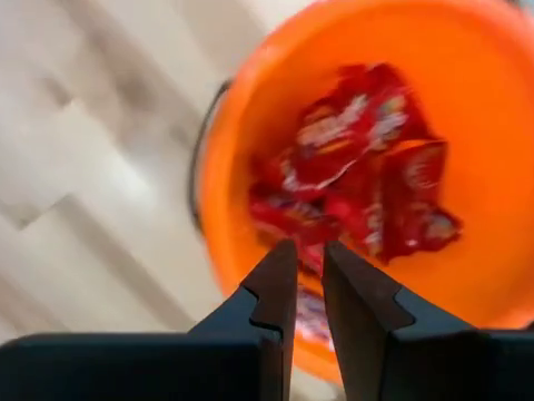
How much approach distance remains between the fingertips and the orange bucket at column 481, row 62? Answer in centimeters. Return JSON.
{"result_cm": 7.7}
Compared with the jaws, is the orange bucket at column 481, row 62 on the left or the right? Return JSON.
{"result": "right"}
